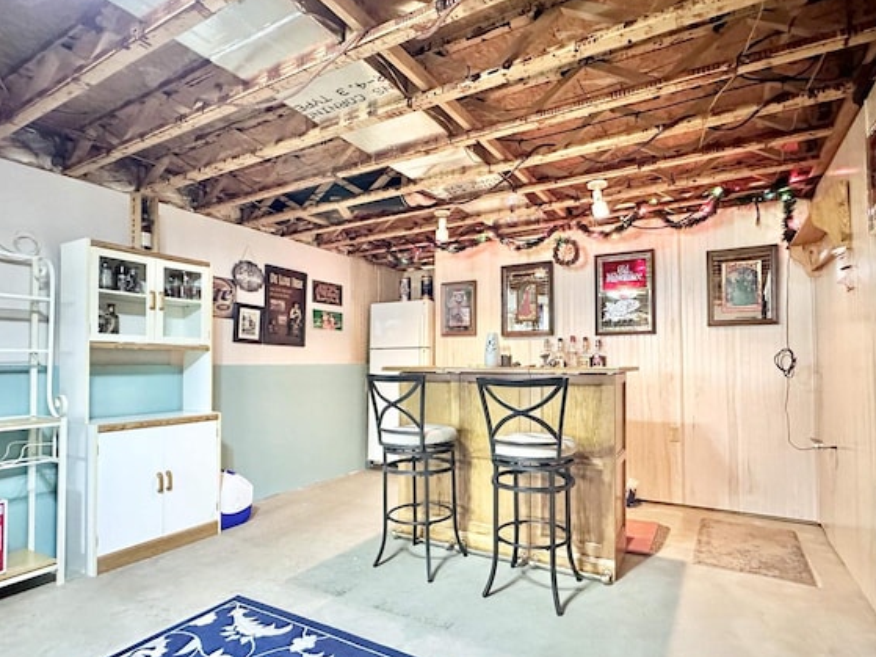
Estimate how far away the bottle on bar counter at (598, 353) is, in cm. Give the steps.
Edge pixels: (598, 336), (598, 367)
Actual size ≈ 28.8 cm
Size in the image = 367 - 336 = 31 px
Focal length ≈ 480 px
Distance = focal length * actual size / size in the image = 480 * 28.8 / 31 = 445.9 cm
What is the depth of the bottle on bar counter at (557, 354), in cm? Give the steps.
Edge pixels: (560, 336), (556, 367)
Actual size ≈ 30.5 cm
Size in the image = sqrt((560 - 556)^2 + (367 - 336)^2) = 31 px
Distance = focal length * actual size / size in the image = 480 * 30.5 / 31 = 472.3 cm
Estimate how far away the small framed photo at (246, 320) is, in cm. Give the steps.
Edge pixels: (247, 304), (247, 343)
Actual size ≈ 36.0 cm
Size in the image = 343 - 304 = 39 px
Distance = focal length * actual size / size in the image = 480 * 36.0 / 39 = 443.1 cm
